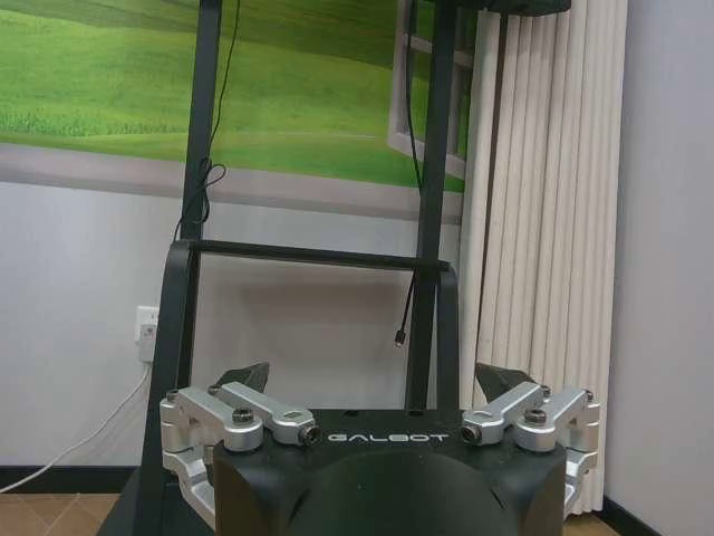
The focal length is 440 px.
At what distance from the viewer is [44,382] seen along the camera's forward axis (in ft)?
3.206

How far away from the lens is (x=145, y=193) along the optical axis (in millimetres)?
1003

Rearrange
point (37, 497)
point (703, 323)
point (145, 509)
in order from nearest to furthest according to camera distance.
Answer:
point (145, 509), point (703, 323), point (37, 497)

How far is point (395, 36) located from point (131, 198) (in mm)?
752

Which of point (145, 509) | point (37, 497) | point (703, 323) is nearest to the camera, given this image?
point (145, 509)

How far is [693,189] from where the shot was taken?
2.921 feet

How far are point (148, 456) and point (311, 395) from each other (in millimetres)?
435

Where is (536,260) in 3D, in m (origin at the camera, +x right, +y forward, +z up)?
(0.428, 1.009, 0.024)

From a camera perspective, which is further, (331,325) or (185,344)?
(331,325)

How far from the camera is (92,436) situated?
3.240ft

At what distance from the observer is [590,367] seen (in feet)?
3.359

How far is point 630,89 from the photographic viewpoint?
105.4cm

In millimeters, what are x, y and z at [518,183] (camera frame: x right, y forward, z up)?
(381, 994, 200)

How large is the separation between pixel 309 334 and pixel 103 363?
477mm

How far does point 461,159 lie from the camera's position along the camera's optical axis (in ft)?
3.683

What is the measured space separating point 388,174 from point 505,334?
0.475 m

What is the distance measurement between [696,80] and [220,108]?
1.033m

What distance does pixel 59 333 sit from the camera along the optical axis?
0.980 m

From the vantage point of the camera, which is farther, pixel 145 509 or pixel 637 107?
pixel 637 107

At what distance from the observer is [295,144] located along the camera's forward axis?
3.466 feet

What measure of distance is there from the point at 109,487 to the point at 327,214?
0.809 m

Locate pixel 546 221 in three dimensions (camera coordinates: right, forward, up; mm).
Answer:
(451, 1008, 115)
